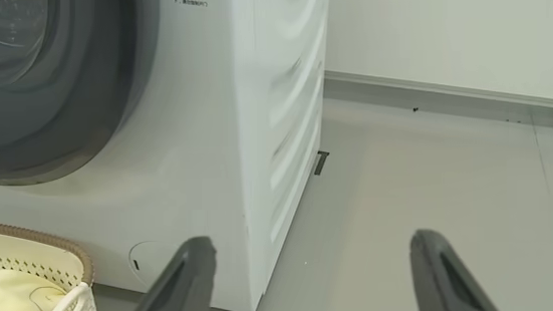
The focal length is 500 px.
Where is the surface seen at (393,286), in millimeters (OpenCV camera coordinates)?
(171, 192, 717)

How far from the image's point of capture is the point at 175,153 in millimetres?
504

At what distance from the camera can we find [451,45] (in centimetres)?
104.7

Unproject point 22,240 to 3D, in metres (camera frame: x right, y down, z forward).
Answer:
(-0.281, 0.095, 0.574)

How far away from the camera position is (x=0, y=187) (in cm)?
55.1

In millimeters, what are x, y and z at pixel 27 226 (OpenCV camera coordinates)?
(-279, 81, 582)

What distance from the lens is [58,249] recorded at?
575mm

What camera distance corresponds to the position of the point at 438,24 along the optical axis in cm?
102.8

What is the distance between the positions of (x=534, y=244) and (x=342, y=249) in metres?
0.320

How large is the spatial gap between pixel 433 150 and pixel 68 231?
2.325ft

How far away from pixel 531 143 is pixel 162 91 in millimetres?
865

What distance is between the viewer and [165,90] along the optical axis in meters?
0.470

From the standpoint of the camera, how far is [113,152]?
20.32 inches

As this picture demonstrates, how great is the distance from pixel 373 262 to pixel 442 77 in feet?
1.707

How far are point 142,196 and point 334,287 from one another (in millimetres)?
323

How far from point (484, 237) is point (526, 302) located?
0.454 ft

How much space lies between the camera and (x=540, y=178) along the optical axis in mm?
943

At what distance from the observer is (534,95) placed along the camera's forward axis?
108.8 cm
